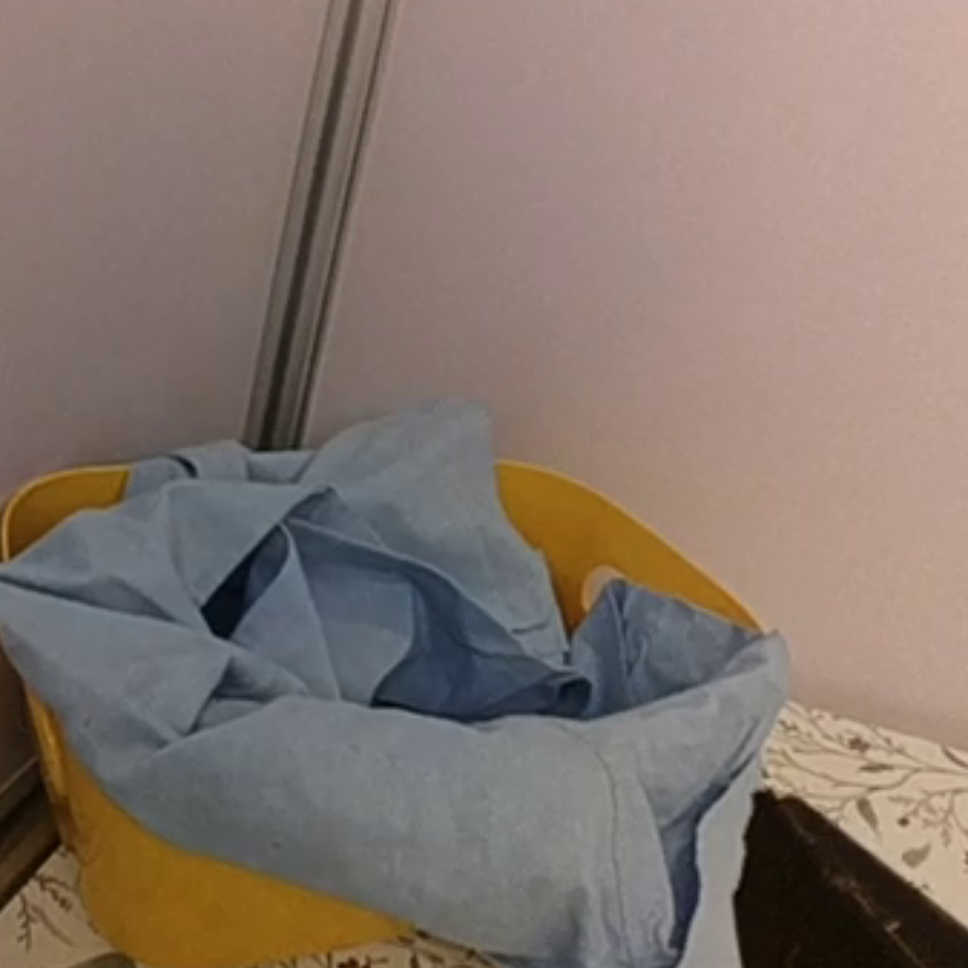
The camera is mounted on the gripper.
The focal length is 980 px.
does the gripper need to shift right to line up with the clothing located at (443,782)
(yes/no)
Yes

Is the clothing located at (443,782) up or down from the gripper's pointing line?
You'd move down.

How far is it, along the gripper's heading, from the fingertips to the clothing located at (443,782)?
I'd say 0.117 m.

